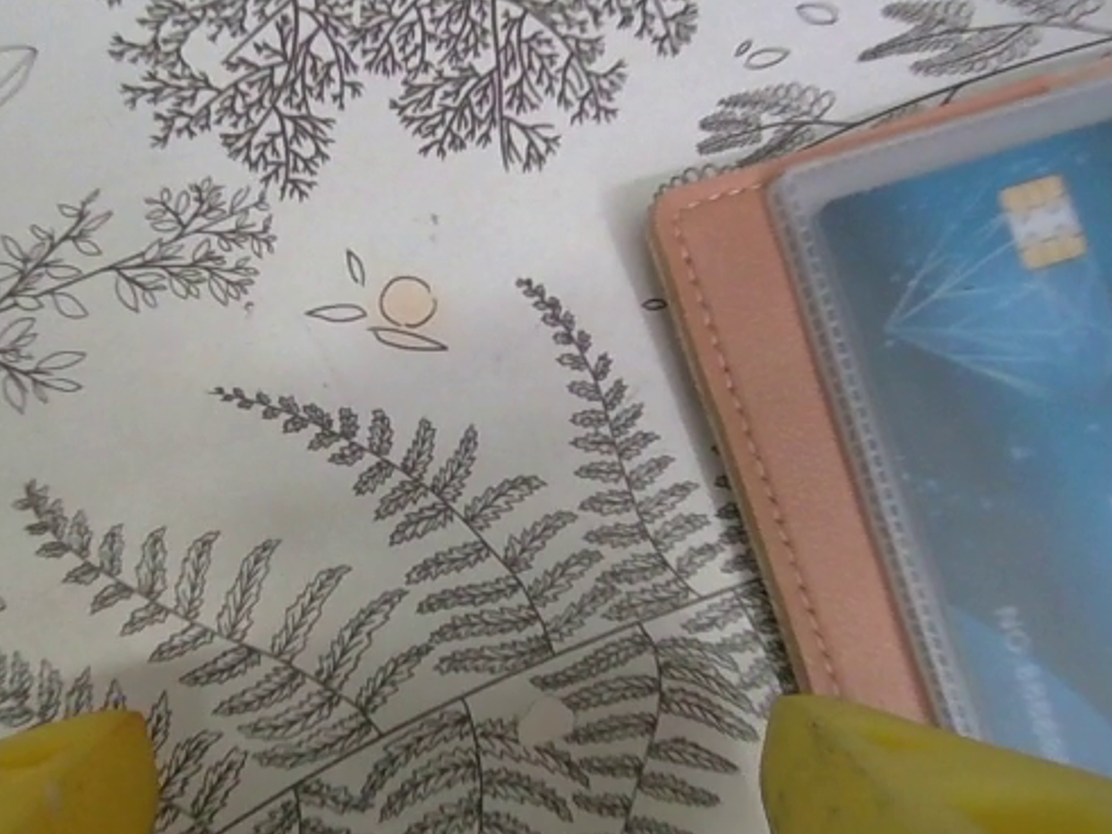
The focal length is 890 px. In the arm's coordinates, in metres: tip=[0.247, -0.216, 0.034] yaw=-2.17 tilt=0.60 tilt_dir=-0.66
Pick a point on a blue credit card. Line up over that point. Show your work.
Blue credit card: pixel (995, 277)
Spot straight below the gripper: (452, 713)
Error right in the image ≈ 0.069 m
Error up in the image ≈ 0.055 m
Image right, in the arm's axes = (cos(yaw), sin(yaw)) = (cos(-2.17), sin(-2.17)) = (-0.564, -0.826)
Image up, in the arm's axes = (-sin(yaw), cos(yaw)) = (0.826, -0.564)
Move = error right × image right + error up × image up = 0.069 × (-0.564, -0.826) + 0.055 × (0.826, -0.564) = (0.007, -0.088) m
Goal = tip + move = (0.247, -0.216) + (0.007, -0.088) = (0.254, -0.304) m
Distance to move = √(0.007² + (-0.088)²) = 0.088 m
Lined up to begin with (within 0.02 m)? 0.088 ≥ 0.02, so no
